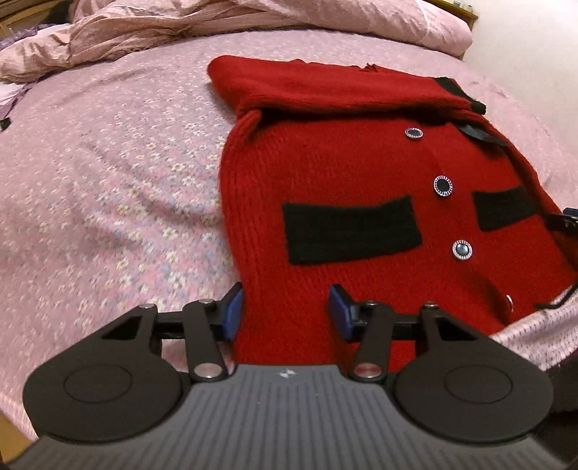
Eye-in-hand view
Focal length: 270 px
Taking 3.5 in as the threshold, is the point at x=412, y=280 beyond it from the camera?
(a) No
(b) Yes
b
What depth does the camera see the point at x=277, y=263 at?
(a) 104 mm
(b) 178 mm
b
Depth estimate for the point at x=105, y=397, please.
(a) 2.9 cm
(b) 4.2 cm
b
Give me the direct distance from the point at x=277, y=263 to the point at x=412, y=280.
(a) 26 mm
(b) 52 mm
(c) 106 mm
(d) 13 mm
c
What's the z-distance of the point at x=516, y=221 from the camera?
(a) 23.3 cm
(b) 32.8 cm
a
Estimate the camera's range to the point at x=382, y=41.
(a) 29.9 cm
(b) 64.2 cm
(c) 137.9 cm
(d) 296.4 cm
b
